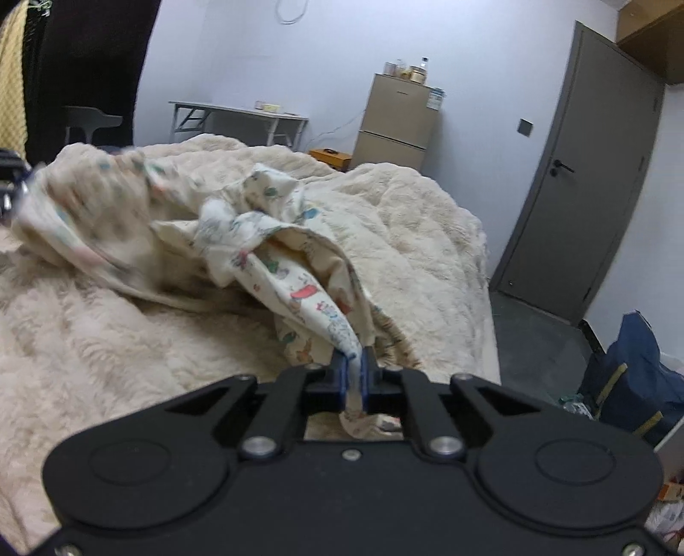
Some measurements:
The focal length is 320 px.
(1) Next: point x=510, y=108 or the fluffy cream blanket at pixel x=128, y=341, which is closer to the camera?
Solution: The fluffy cream blanket at pixel x=128, y=341, by the look of it.
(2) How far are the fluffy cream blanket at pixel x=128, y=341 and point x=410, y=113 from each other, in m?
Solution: My estimate is 1.652 m.
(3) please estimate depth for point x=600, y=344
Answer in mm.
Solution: About 1619 mm.
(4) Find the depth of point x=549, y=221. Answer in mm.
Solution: 1759 mm.
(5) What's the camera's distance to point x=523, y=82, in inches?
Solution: Roughly 58.9 in.
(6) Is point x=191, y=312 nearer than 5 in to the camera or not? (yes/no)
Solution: no
